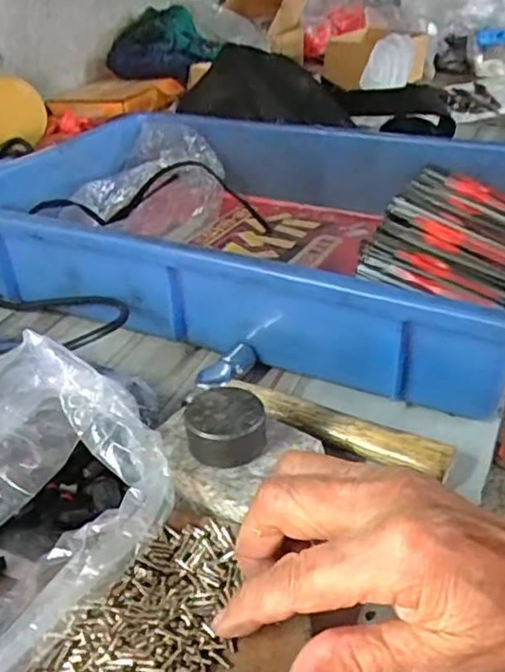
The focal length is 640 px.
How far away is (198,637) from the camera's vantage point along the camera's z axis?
24.1cm

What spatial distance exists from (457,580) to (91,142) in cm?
54.1

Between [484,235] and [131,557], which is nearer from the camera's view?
[131,557]

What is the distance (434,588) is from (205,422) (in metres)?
0.131

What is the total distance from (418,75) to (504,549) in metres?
1.141

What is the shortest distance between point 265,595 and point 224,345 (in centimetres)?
22.1

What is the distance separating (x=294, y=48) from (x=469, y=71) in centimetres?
34.3

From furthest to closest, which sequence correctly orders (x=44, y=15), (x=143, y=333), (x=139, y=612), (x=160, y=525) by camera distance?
1. (x=44, y=15)
2. (x=143, y=333)
3. (x=160, y=525)
4. (x=139, y=612)

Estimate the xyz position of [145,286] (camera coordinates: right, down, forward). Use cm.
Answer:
(-7.0, -3.1, 42.0)

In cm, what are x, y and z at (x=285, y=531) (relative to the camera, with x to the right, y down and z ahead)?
(1.2, 7.2, 23.1)

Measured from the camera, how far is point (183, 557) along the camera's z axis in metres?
0.272

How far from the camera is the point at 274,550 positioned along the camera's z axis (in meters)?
0.236

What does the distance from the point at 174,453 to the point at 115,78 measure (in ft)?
2.482

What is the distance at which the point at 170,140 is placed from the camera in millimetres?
651

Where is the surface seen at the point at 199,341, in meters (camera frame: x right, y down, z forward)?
(-0.036, 0.004, 0.428)

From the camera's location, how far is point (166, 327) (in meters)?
0.431

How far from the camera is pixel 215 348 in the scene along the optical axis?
427 mm

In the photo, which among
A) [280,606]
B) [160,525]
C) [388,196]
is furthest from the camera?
[388,196]

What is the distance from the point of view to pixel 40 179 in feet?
1.839

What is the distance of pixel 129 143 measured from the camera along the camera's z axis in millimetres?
672

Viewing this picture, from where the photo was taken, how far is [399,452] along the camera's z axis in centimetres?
32.2

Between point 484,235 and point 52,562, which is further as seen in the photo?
point 484,235

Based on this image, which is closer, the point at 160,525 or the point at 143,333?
the point at 160,525
